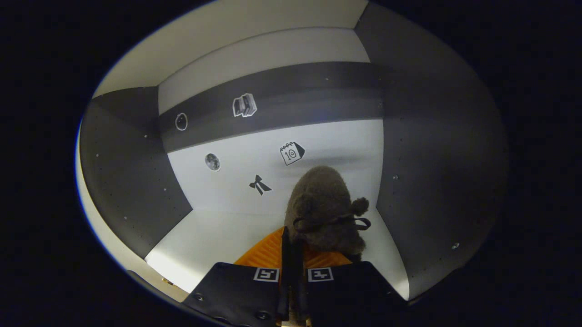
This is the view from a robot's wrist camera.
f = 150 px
<question>If I'm looking through this camera, how far away is the cabinet shelf located at (214, 241)?
a. 0.112 m
b. 0.454 m
c. 0.226 m</question>
<answer>c.</answer>
<question>What's the depth of point (405, 113) in this frame?
a. 0.133 m
b. 0.064 m
c. 0.092 m
d. 0.044 m</question>
<answer>a.</answer>
<question>From this vantage point, how far off is point (252, 192)?
a. 0.036 m
b. 0.142 m
c. 0.284 m
d. 0.071 m</question>
<answer>c.</answer>
<question>Range to point (323, 108)?
a. 0.210 m
b. 0.381 m</question>
<answer>a.</answer>
